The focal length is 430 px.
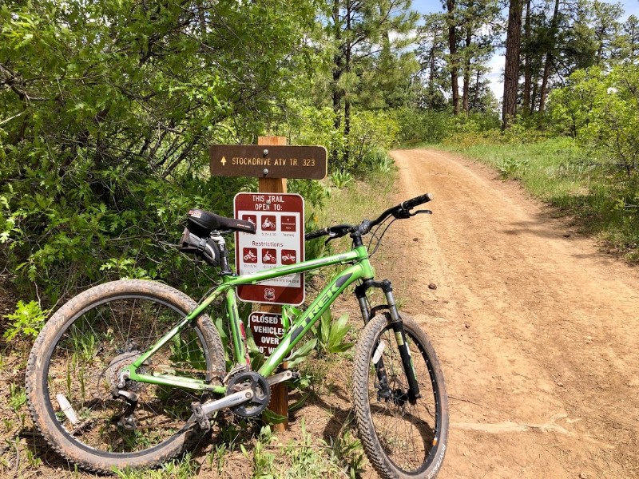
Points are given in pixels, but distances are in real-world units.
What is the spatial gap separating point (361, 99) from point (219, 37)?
389 inches

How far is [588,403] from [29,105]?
15.3 feet

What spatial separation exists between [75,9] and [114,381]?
2.45 m

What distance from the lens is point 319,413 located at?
3.00 metres

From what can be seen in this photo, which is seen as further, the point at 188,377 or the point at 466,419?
the point at 466,419

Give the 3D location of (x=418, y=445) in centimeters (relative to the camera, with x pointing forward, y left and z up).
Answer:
(278, -64, -133)

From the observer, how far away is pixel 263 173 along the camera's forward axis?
2820 mm

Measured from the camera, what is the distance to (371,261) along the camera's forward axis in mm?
6297

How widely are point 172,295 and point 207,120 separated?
162 cm

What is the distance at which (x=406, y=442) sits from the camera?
276 cm

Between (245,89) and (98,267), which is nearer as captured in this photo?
(98,267)

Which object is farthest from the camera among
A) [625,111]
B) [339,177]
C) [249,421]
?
[339,177]

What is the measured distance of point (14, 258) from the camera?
10.1 feet

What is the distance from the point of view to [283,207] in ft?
9.30

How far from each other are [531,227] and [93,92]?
738 centimetres

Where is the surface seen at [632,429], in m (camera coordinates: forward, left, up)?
(3.09, -2.24, -1.36)

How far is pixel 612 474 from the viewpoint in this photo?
2732mm

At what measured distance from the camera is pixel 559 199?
8.91 meters

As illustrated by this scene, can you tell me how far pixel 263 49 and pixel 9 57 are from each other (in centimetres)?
197

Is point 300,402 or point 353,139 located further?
point 353,139

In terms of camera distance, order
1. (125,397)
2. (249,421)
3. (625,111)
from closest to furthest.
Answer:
(125,397) < (249,421) < (625,111)

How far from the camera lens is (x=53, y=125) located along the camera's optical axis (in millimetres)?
3188

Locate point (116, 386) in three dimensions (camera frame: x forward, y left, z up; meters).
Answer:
(2.28, 1.08, -0.78)
